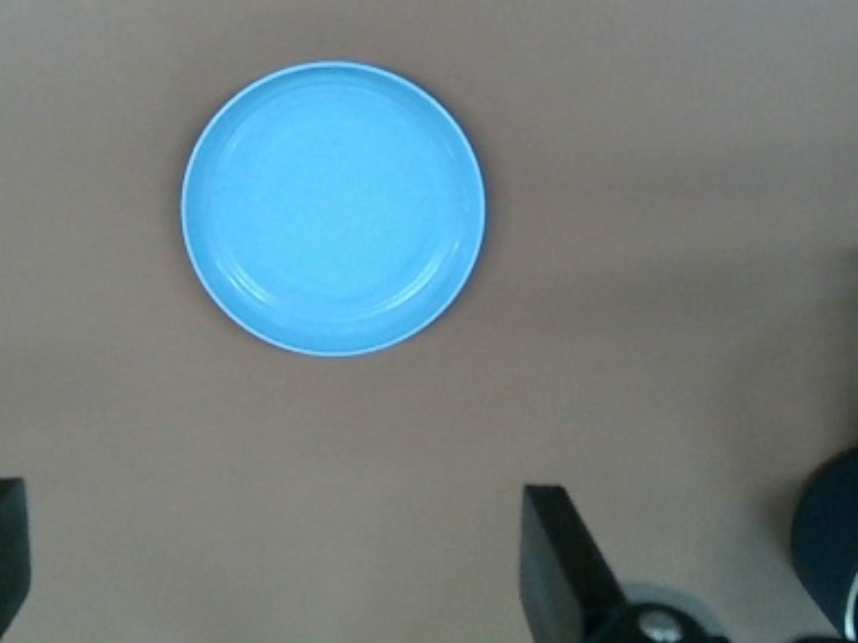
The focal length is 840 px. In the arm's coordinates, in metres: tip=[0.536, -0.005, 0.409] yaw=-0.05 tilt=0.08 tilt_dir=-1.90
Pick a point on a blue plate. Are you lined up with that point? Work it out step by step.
Blue plate: at (335, 209)
Spot straight below the gripper: (329, 170)
Offset right in the picture ~ 0.003 m
Offset up in the picture ~ -0.027 m
Picture right, in the arm's axes = (cos(yaw), sin(yaw)) = (cos(-0.05), sin(-0.05)) = (0.999, -0.050)
Picture up, in the arm's axes = (-sin(yaw), cos(yaw)) = (0.050, 0.999)
Move = offset right * picture right + offset up * picture up = 0.003 * (0.999, -0.050) + (-0.027) * (0.050, 0.999) = (0.002, -0.027) m
Target = tip + move = (0.536, -0.005) + (0.002, -0.027) = (0.538, -0.032) m
Distance to move = sqrt(0.002**2 + (-0.027)**2) = 0.027 m
Lined up (within 0.02 m)? 0.027 >= 0.02, so no
